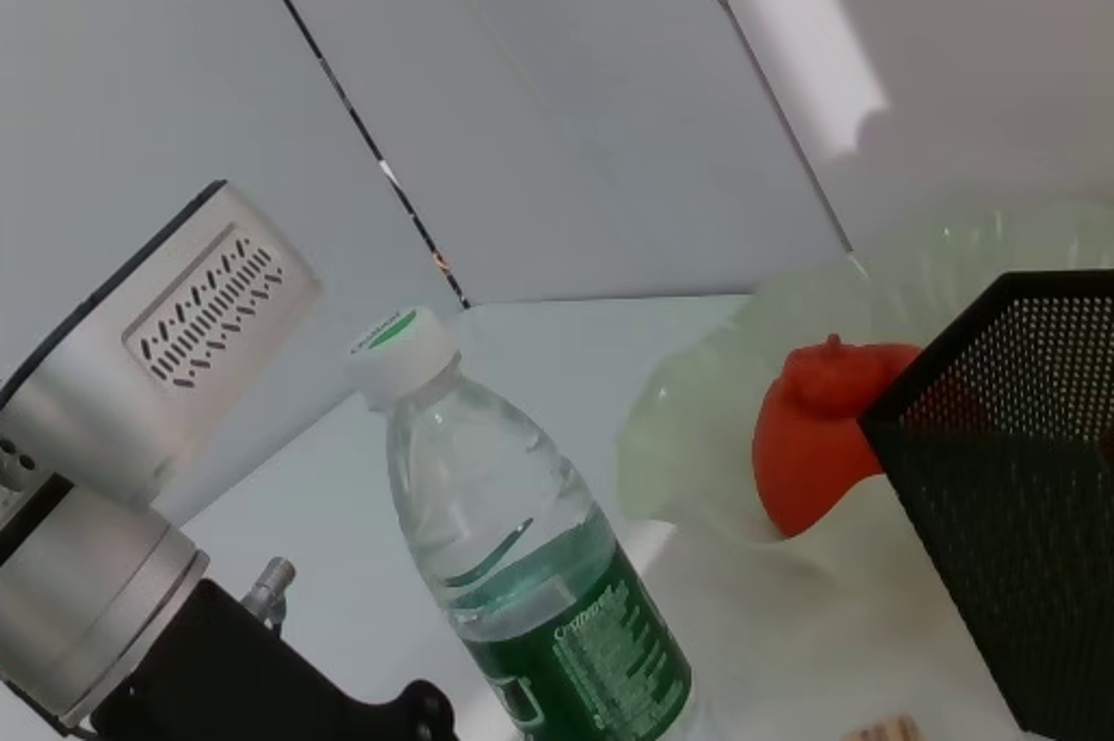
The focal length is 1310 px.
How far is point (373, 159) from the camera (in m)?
1.00
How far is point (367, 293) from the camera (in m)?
1.00
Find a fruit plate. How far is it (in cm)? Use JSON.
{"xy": [900, 289], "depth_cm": 57.5}
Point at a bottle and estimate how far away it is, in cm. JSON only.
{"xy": [534, 581], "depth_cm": 39.4}
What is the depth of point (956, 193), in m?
0.61
